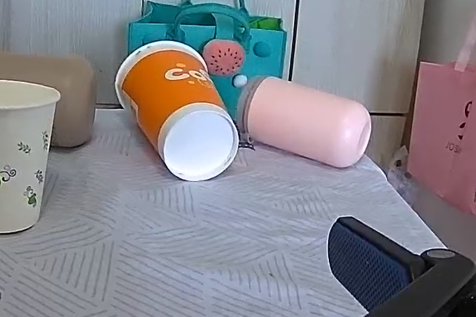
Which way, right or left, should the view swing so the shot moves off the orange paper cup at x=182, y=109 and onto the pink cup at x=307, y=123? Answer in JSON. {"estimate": "right"}
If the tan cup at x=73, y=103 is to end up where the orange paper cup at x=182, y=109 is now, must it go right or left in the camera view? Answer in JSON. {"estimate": "right"}
